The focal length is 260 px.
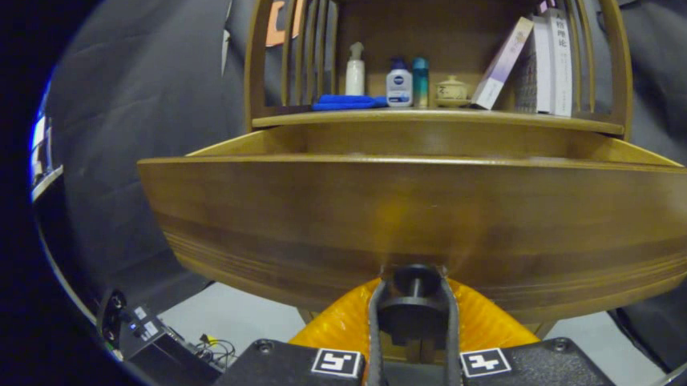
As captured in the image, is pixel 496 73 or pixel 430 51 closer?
pixel 496 73

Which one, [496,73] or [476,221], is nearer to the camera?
[476,221]

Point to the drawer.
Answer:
[434, 208]

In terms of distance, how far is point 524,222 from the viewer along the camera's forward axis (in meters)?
0.113

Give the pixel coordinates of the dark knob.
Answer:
[414, 287]

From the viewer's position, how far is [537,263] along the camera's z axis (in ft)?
0.390

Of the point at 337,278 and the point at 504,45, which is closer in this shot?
the point at 337,278

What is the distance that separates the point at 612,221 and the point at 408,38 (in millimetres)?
641

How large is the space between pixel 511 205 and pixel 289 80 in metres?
0.462

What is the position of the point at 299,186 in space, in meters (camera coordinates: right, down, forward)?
(-0.027, -0.004, 0.157)

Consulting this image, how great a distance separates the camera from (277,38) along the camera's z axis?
0.902 meters

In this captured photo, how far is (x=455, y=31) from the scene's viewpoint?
470mm

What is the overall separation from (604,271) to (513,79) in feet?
1.851

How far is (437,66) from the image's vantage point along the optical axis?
0.528 metres

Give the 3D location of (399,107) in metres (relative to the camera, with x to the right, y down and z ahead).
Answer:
(0.118, -0.220, 0.542)

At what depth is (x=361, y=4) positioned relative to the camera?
521 mm

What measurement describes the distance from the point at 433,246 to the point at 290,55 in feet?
1.542

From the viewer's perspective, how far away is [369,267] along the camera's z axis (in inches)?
6.28

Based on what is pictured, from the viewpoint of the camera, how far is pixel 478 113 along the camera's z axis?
0.830 feet
